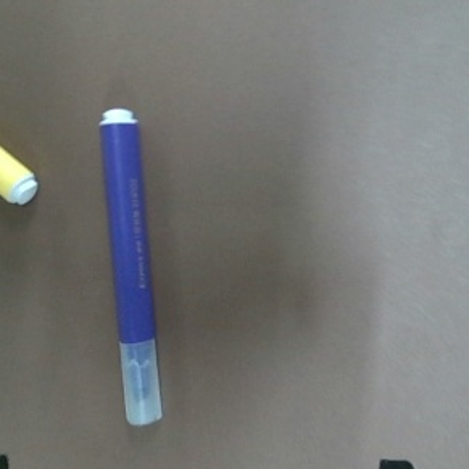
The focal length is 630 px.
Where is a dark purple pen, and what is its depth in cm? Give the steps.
Location: (132, 266)
Endpoints: (117, 110), (145, 424)
Apparent span = sqrt((145 - 117)^2 + (424 - 110)^2) = 315 px
True span ≈ 13.3 cm
Distance from the camera = focal length * true span / apparent span = 630 * 13.3 / 315 = 26.6 cm
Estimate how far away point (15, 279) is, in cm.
27.7
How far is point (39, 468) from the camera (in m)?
0.28
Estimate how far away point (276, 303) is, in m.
0.26
